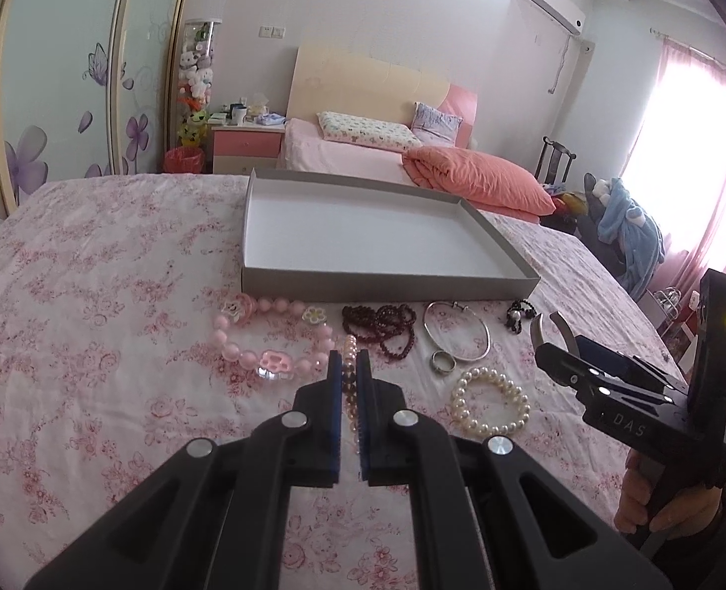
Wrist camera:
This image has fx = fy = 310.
Camera distance of the surface at (399, 32)? (in m)
About 1.58 meters
Camera distance of the surface at (313, 141)? (in m)
About 1.55 meters
Is the distance from the camera to the surface at (433, 44) greater than the distance to the surface at (350, 441)?
Yep
depth of the surface at (146, 172)
(in m)
About 1.42 meters
does the surface at (188, 284) sit closer to the lens than the surface at (552, 210) does
Yep
